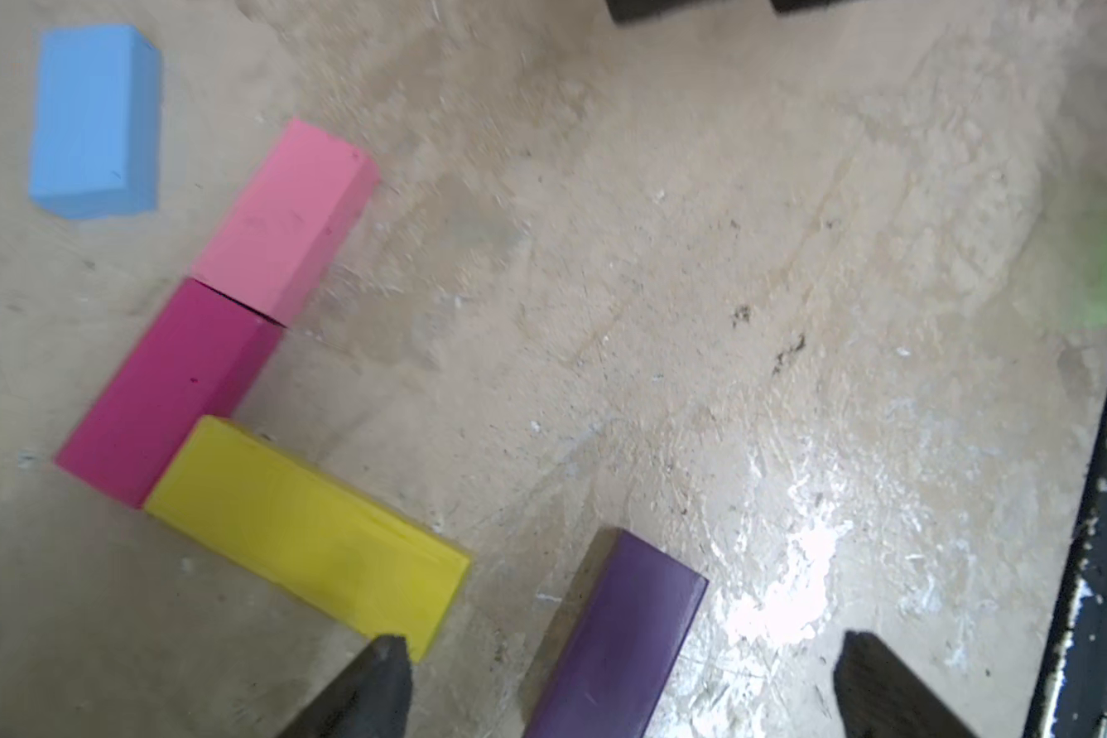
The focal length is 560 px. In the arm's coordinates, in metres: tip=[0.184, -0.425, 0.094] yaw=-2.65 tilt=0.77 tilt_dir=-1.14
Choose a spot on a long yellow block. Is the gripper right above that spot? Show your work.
Long yellow block: pixel (307, 526)
Where the gripper would land: (619, 615)
Error right in the image ≈ -0.088 m
Error up in the image ≈ 0.023 m
Image right, in the arm's axes = (cos(yaw), sin(yaw)) = (cos(-2.65), sin(-2.65)) = (-0.882, -0.472)
Image up, in the arm's axes = (-sin(yaw), cos(yaw)) = (0.472, -0.882)
Move = error right · image right + error up · image up = -0.088 · (-0.882, -0.472) + 0.023 · (0.472, -0.882) = (0.088, 0.021) m
New position = tip + move = (0.184, -0.425) + (0.088, 0.021) = (0.272, -0.404) m
Distance to move = √(0.088² + 0.021²) = 0.090 m
Lined up (within 0.02 m)? 0.090 ≥ 0.02, so no
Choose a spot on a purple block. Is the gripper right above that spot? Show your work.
Purple block: pixel (613, 674)
Where the gripper would land: (619, 615)
Error right in the image ≈ -0.001 m
Error up in the image ≈ -0.014 m
Image right, in the arm's axes = (cos(yaw), sin(yaw)) = (cos(-2.65), sin(-2.65)) = (-0.882, -0.472)
Image up, in the arm's axes = (-sin(yaw), cos(yaw)) = (0.472, -0.882)
Move = error right · image right + error up · image up = -0.001 · (-0.882, -0.472) + (-0.014) · (0.472, -0.882) = (-0.006, 0.013) m
New position = tip + move = (0.184, -0.425) + (-0.006, 0.013) = (0.178, -0.412) m
Distance to move = √((-0.006)² + 0.013²) = 0.014 m
Lined up (within 0.02 m)? 0.014 < 0.02, so yes
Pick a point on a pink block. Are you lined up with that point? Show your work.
Pink block: pixel (287, 219)
Where the gripper would land: (619, 615)
Error right in the image ≈ -0.107 m
Error up in the image ≈ 0.112 m
Image right, in the arm's axes = (cos(yaw), sin(yaw)) = (cos(-2.65), sin(-2.65)) = (-0.882, -0.472)
Image up, in the arm's axes = (-sin(yaw), cos(yaw)) = (0.472, -0.882)
Move = error right · image right + error up · image up = -0.107 · (-0.882, -0.472) + 0.112 · (0.472, -0.882) = (0.147, -0.048) m
New position = tip + move = (0.184, -0.425) + (0.147, -0.048) = (0.331, -0.473) m
Distance to move = √(0.147² + (-0.048)²) = 0.155 m
Lined up (within 0.02 m)? 0.155 ≥ 0.02, so no
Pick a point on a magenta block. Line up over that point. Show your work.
Magenta block: pixel (170, 389)
Where the gripper would land: (619, 615)
Error right in the image ≈ -0.133 m
Error up in the image ≈ 0.060 m
Image right, in the arm's axes = (cos(yaw), sin(yaw)) = (cos(-2.65), sin(-2.65)) = (-0.882, -0.472)
Image up, in the arm's axes = (-sin(yaw), cos(yaw)) = (0.472, -0.882)
Move = error right · image right + error up · image up = -0.133 · (-0.882, -0.472) + 0.060 · (0.472, -0.882) = (0.146, 0.010) m
New position = tip + move = (0.184, -0.425) + (0.146, 0.010) = (0.330, -0.415) m
Distance to move = √(0.146² + 0.010²) = 0.146 m
Already lined up (within 0.02 m)? 0.146 ≥ 0.02, so no
